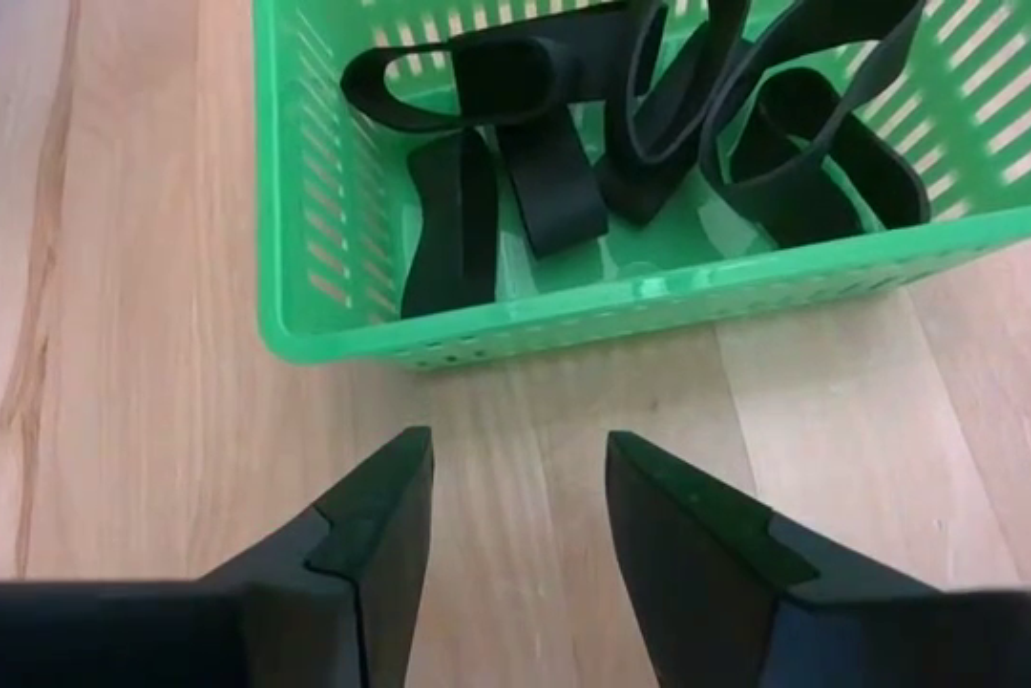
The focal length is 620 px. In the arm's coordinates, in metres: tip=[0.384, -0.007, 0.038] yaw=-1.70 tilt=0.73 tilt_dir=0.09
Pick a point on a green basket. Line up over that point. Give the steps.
Green basket: pixel (619, 304)
Spot straight below the gripper: (546, 484)
Error right in the image ≈ 0.017 m
Error up in the image ≈ 0.020 m
Image right, in the arm's axes = (cos(yaw), sin(yaw)) = (cos(-1.70), sin(-1.70)) = (-0.129, -0.992)
Image up, in the arm's axes = (-sin(yaw), cos(yaw)) = (0.992, -0.129)
Move = error right × image right + error up × image up = 0.017 × (-0.129, -0.992) + 0.020 × (0.992, -0.129) = (0.018, -0.019) m
Target = tip + move = (0.384, -0.007) + (0.018, -0.019) = (0.402, -0.026) m
Length of the move = √(0.018² + (-0.019)²) = 0.026 m
Lined up to begin with (within 0.02 m)? 0.026 ≥ 0.02, so no
